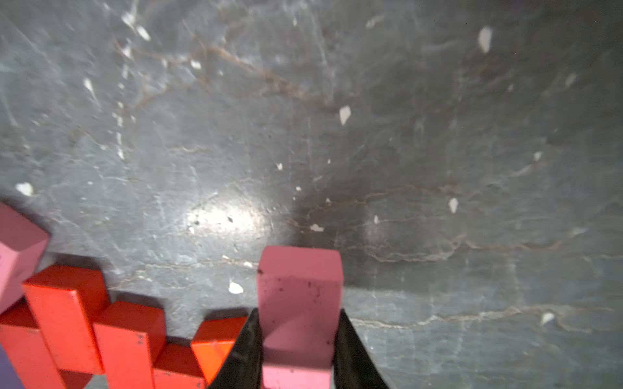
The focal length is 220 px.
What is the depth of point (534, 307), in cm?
10.7
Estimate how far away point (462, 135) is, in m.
0.084
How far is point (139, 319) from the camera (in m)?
0.118
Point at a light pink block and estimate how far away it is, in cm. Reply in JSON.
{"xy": [299, 289], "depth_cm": 7.5}
